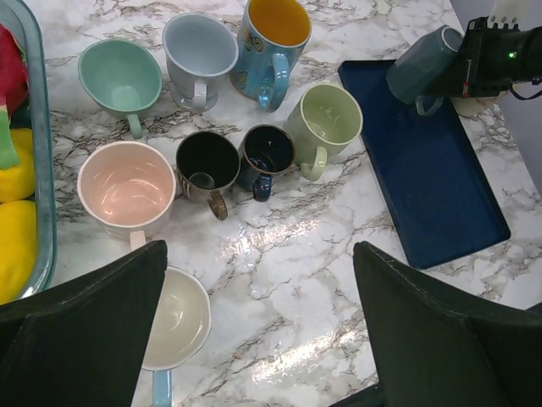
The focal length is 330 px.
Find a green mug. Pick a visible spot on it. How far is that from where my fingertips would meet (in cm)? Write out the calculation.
Where the fingertips would meet: at (259, 249), depth ≈ 14.9 cm
Green mug: at (324, 122), depth ≈ 48.3 cm
Ahead = object depth - fingertip depth = 48.3 - 14.9 = 33.4 cm
Right of the fingertips ≈ 8.1 cm
Down from the fingertips ≈ -14.3 cm
Distance = √(ahead² + right² + down²) = √(33.4² + 8.1² + (-14.3)²) = 37.2 cm
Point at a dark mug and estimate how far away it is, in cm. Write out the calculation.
Pixel: (268, 150)
Edges: (243, 187), (282, 130)
Span in the image = √((282 - 243)² + (187 - 130)²) = 69 px
Physical span ≈ 8.6 cm
Distance from the camera = focal length · physical span / span in the image = 330 · 8.6 / 69 = 41.1 cm
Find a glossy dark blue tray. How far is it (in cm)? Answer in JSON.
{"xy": [446, 215], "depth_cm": 54.1}
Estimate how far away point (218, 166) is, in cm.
40.3
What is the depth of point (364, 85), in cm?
56.6
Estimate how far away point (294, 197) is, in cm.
46.6
